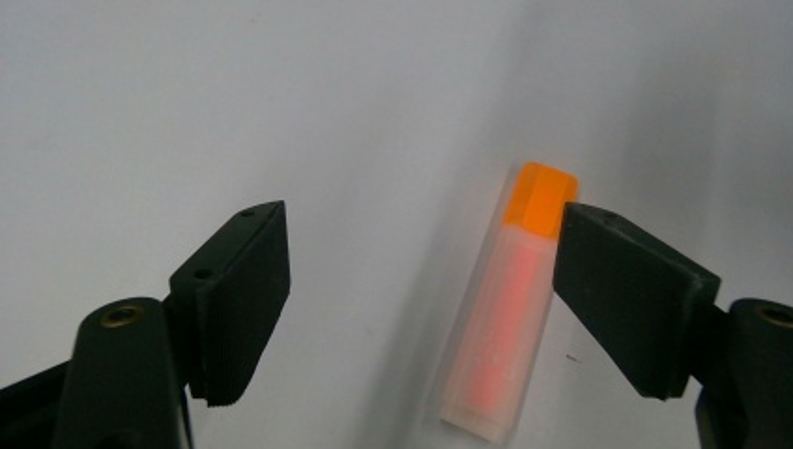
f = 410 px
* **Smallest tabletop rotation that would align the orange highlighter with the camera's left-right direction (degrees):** 69°
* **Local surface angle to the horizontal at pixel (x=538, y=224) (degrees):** 4°
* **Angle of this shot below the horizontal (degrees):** 66°
